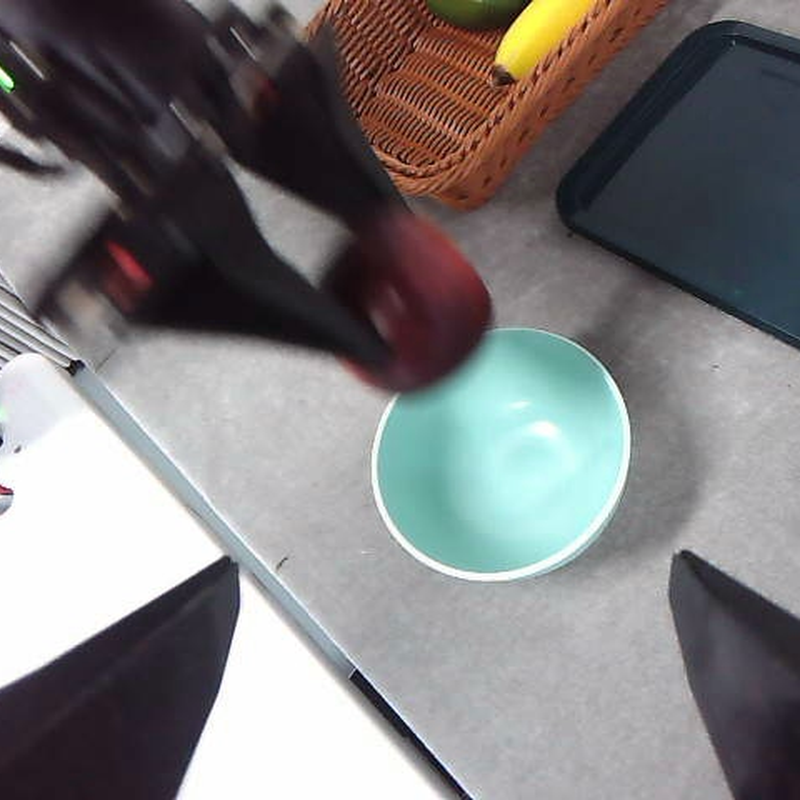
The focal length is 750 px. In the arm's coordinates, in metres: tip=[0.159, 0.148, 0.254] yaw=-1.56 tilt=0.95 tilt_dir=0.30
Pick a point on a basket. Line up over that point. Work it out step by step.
Basket: at (444, 102)
Where the gripper would land: (663, 735)
Error right in the picture ≈ -0.089 m
Error up in the picture ≈ 0.392 m
Picture right, in the arm's axes = (cos(yaw), sin(yaw)) = (cos(-1.56), sin(-1.56)) = (0.011, -1.000)
Picture up, in the arm's axes = (-sin(yaw), cos(yaw)) = (1.000, 0.011)
Move = error right · picture right + error up · picture up = -0.089 · (0.011, -1.000) + 0.392 · (1.000, 0.011) = (0.391, 0.093) m
Goal = tip + move = (0.159, 0.148) + (0.391, 0.093) = (0.550, 0.241) m
Length of the move = √(0.391² + 0.093²) = 0.402 m
Already lined up (within 0.02 m)? 0.402 ≥ 0.02, so no
